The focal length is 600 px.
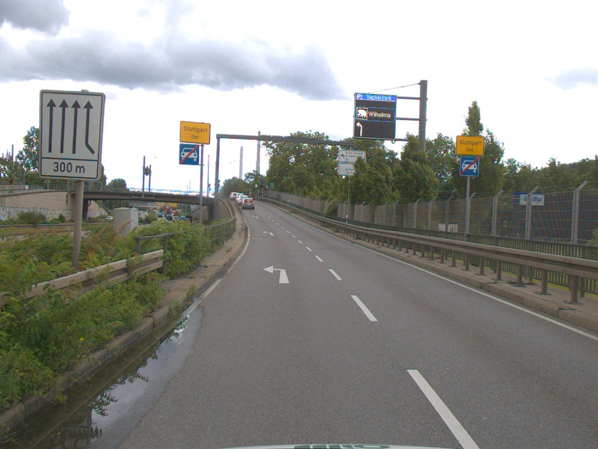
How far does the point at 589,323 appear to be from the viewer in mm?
9199

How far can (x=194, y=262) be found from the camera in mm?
16611

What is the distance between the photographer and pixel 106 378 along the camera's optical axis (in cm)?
660

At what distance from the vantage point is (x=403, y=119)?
3417cm

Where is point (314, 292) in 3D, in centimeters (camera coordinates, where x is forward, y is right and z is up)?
(1290, 32, -138)

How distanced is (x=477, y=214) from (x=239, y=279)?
10.7 metres

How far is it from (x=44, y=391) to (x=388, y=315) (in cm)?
625

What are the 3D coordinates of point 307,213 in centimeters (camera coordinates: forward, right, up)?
(6657, 93, 112)

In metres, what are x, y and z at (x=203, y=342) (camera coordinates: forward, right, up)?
(7.75, -1.23, -1.43)

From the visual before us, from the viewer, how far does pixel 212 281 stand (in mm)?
14533

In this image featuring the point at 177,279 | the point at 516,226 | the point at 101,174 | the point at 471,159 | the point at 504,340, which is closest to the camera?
the point at 504,340

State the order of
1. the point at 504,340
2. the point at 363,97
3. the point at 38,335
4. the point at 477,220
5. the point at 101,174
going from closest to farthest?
the point at 38,335 → the point at 504,340 → the point at 101,174 → the point at 477,220 → the point at 363,97

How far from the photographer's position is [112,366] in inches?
272

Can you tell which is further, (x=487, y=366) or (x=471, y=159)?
(x=471, y=159)

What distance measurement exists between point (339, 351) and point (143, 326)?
253 centimetres

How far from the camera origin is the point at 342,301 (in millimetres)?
11529

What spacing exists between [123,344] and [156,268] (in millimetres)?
3777

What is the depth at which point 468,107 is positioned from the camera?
73.3ft

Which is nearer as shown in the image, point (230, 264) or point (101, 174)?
point (101, 174)

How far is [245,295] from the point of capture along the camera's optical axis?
40.5ft

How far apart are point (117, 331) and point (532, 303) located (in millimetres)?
7846

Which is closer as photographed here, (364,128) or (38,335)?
(38,335)

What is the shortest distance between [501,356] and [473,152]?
13191 millimetres
